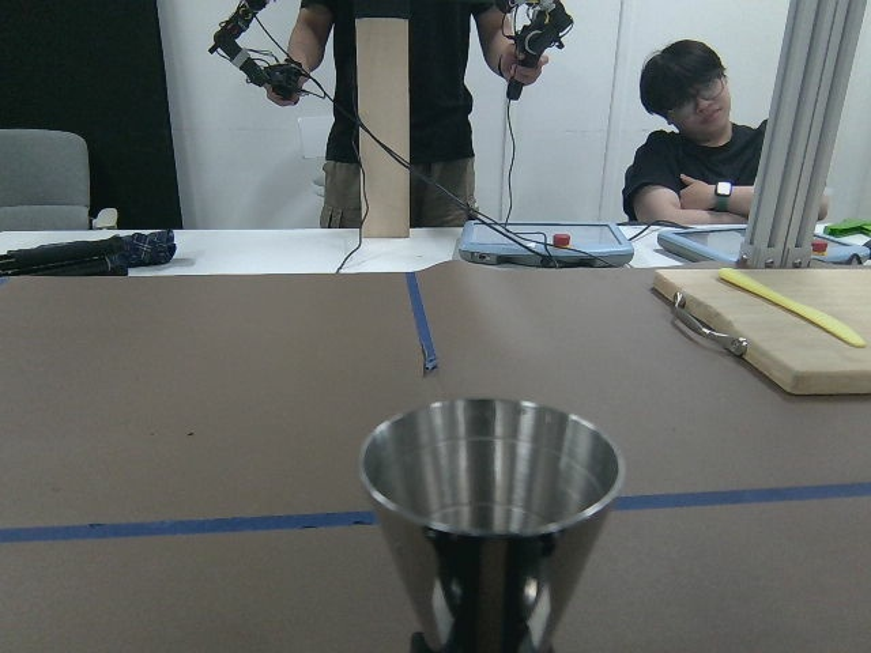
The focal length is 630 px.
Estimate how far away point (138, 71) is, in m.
2.106
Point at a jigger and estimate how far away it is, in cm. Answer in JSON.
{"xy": [491, 490], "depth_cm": 21.2}
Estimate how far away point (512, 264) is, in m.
1.068
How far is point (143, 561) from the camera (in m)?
0.266
